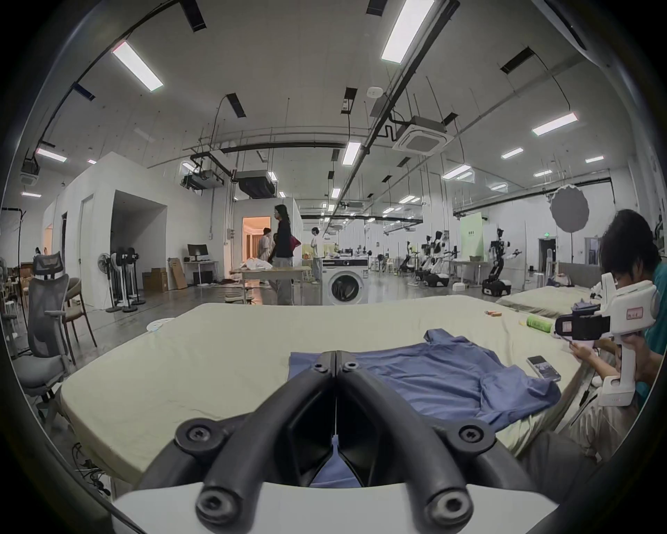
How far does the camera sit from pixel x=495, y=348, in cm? Approx. 52.3 cm.
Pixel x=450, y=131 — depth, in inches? Approx. 198.0 in.
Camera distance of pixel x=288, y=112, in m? Approx. 4.787 m.
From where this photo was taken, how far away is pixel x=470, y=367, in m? Approx. 0.443 m.
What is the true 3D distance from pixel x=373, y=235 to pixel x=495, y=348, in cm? Approx. 843.5 cm.
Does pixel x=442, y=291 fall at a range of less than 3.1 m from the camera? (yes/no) No.
